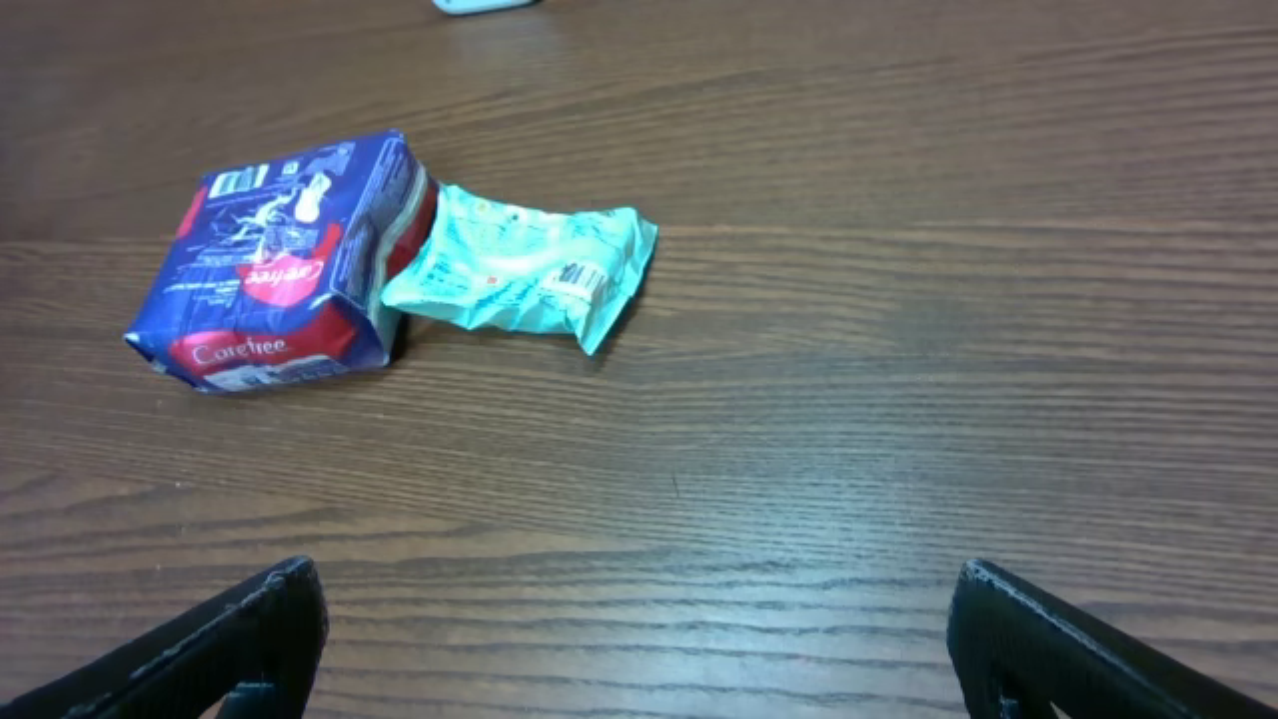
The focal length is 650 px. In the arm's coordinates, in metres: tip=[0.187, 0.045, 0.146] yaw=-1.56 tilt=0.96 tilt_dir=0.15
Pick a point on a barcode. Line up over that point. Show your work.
Barcode: at (236, 180)
Where the gripper would land: (721, 670)
Error right in the picture ≈ -0.242 m
Error up in the picture ≈ 0.238 m
Picture right, in the arm's axes = (cos(yaw), sin(yaw)) = (cos(-1.56), sin(-1.56)) = (0.011, -1.000)
Picture up, in the arm's axes = (-sin(yaw), cos(yaw)) = (1.000, 0.011)
Move = error right · picture right + error up · picture up = -0.242 · (0.011, -1.000) + 0.238 · (1.000, 0.011) = (0.235, 0.245) m
New position = tip + move = (0.187, 0.045) + (0.235, 0.245) = (0.422, 0.290) m
Distance to move = √(0.235² + 0.245²) = 0.339 m
Lined up before the move (within 0.02 m)? 0.339 ≥ 0.02, so no
